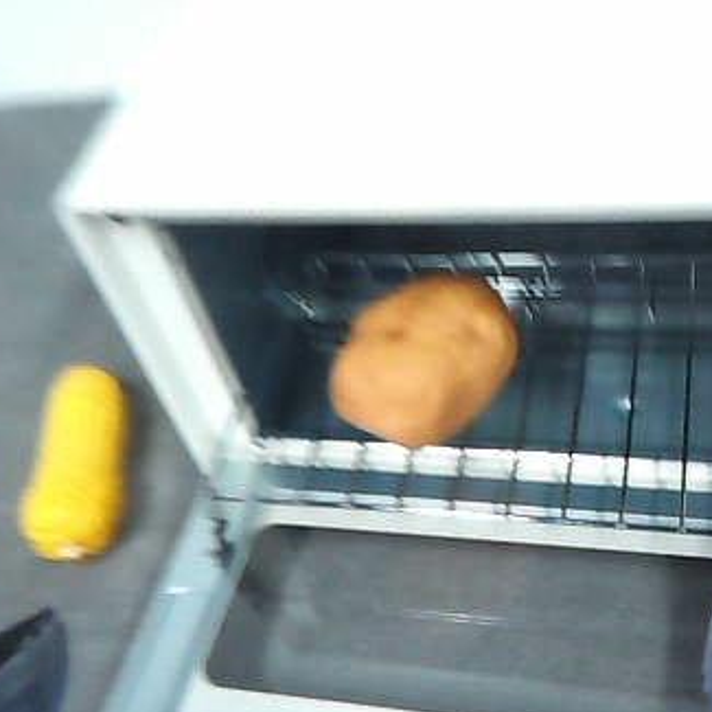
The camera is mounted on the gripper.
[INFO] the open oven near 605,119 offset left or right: 7.2 cm to the right
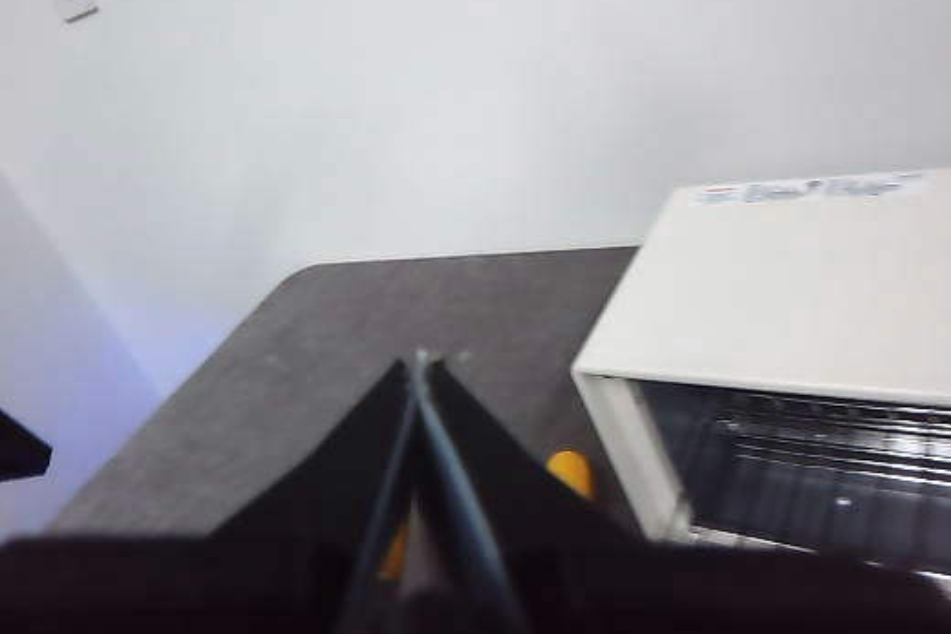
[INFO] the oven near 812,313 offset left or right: 21.8 cm to the right
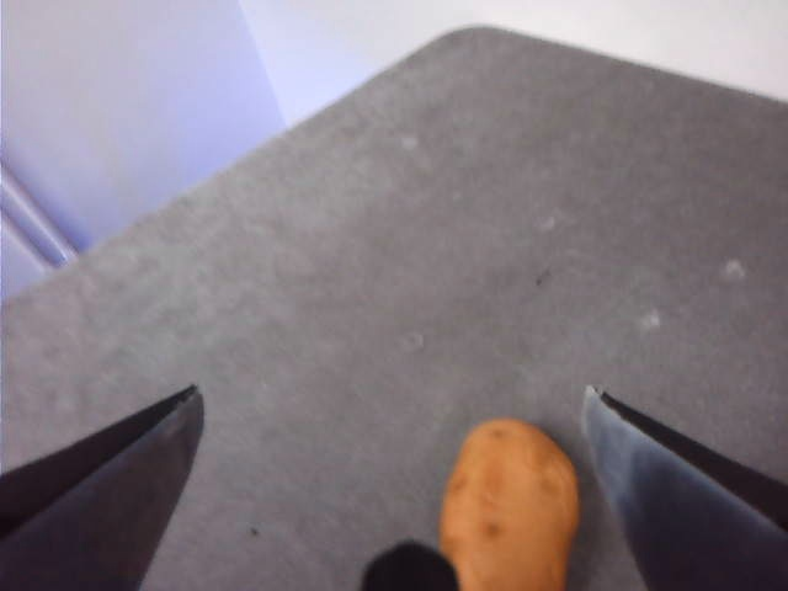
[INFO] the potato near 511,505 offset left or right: 4.8 cm to the right
